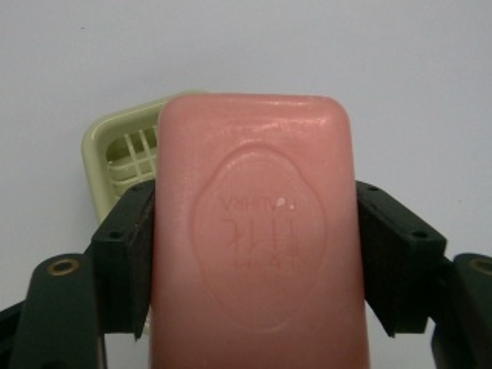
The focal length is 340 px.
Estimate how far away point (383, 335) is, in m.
0.18
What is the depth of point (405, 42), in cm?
25.3
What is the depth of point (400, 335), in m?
0.18
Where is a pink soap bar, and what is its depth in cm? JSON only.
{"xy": [259, 295], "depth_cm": 7.1}
